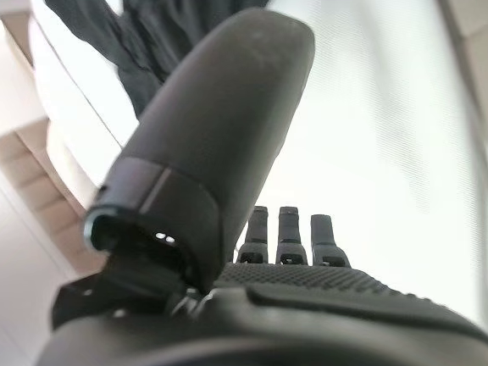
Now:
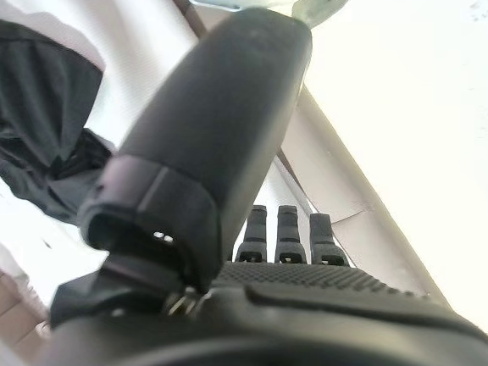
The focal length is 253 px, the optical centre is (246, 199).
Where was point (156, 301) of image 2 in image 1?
on the gripper
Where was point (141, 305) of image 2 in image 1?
on the gripper
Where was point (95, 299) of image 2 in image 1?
on the gripper
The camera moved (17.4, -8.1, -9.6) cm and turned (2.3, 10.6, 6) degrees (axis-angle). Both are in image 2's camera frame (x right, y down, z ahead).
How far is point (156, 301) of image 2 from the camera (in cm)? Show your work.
Same point in image 1: it moves with the camera, so can't triangulate
Depth by eye: about 5.3 cm
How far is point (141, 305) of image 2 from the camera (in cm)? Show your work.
Same point in image 1: it moves with the camera, so can't triangulate
Depth by eye: about 5.3 cm
